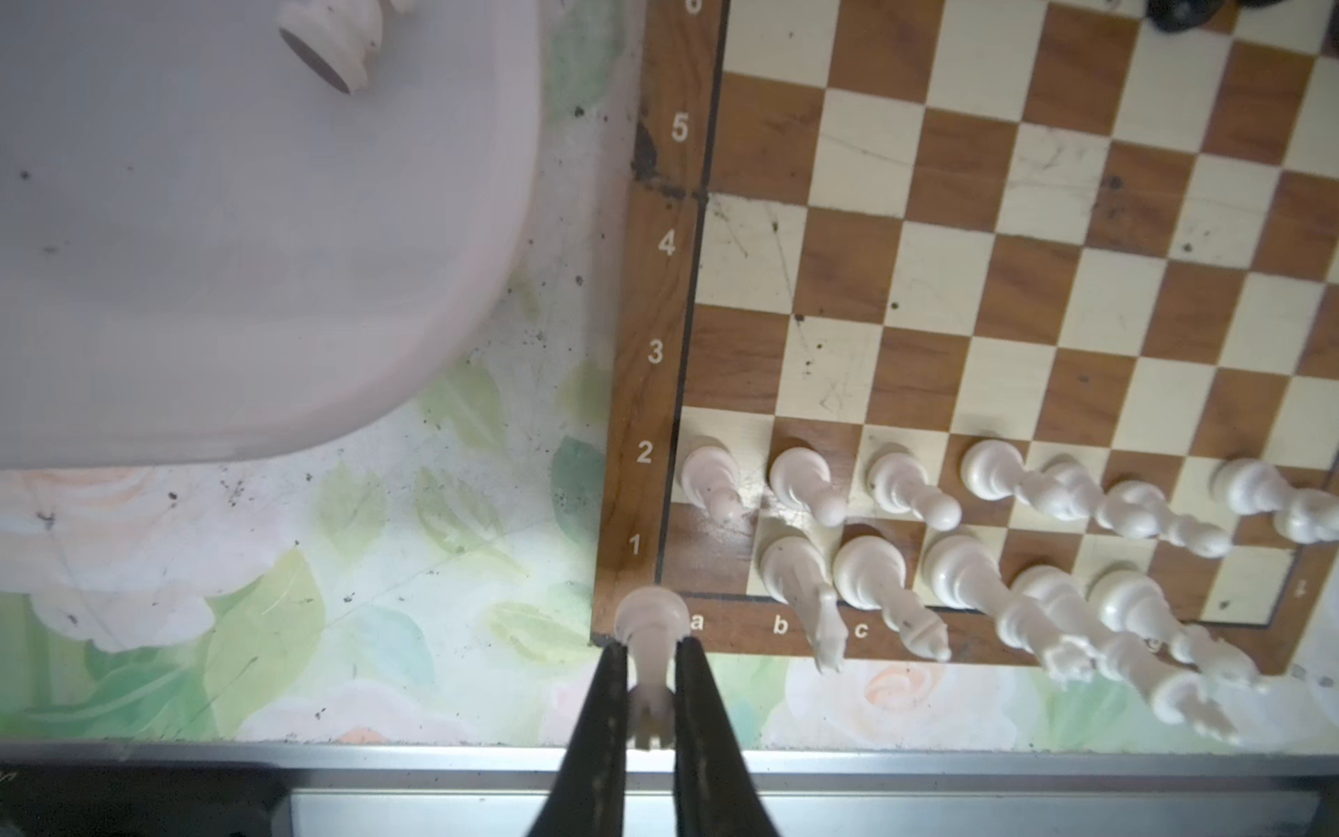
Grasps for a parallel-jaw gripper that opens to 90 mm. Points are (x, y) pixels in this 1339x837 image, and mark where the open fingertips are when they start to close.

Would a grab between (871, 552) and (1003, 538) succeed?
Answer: No

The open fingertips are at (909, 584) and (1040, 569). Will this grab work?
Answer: Yes

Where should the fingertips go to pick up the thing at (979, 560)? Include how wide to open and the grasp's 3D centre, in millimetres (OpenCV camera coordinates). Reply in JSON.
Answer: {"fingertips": [[910, 587], [1038, 571]], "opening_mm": 38, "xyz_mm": [90, 46, 131]}

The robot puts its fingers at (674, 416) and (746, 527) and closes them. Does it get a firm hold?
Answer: Yes

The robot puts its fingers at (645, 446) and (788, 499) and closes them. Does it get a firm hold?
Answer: No

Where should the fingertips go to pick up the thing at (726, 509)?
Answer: [[679, 418], [737, 529]]

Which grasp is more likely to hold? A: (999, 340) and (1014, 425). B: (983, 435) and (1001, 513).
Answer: B

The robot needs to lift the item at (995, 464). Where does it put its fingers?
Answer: [[978, 514], [1017, 423]]

